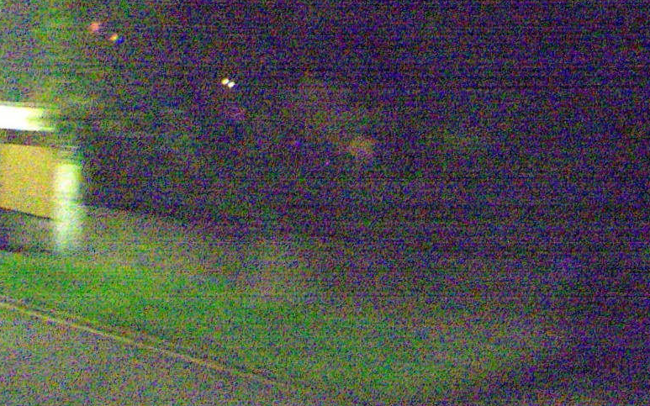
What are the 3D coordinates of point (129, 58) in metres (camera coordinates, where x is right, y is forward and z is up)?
(-2.50, 11.26, 1.81)

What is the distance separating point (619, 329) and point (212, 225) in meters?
5.01

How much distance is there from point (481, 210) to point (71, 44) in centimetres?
566

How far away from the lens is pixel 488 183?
322 inches

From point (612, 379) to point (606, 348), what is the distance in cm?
116

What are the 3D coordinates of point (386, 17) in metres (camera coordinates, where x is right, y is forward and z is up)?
(0.57, 7.58, 1.63)

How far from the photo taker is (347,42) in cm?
951

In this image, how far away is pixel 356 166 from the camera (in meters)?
8.79

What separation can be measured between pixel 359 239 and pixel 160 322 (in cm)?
266

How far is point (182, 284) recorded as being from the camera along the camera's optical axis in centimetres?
985

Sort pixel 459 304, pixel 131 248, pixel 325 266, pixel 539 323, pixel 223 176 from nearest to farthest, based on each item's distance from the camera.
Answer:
pixel 539 323, pixel 459 304, pixel 325 266, pixel 223 176, pixel 131 248

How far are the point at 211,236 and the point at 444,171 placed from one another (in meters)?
3.29

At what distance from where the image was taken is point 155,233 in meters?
11.1

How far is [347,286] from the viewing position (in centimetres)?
912

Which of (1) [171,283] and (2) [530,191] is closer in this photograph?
(2) [530,191]

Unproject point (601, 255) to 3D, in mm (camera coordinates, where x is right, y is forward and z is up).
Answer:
(2889, 8381, -524)

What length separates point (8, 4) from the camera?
1741cm

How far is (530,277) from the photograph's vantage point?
25.6ft

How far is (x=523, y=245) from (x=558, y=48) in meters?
2.36

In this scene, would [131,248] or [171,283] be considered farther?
[131,248]

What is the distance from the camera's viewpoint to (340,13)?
8.48m

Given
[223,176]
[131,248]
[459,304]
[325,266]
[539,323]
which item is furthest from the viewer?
[131,248]

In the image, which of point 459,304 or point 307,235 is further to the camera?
point 307,235
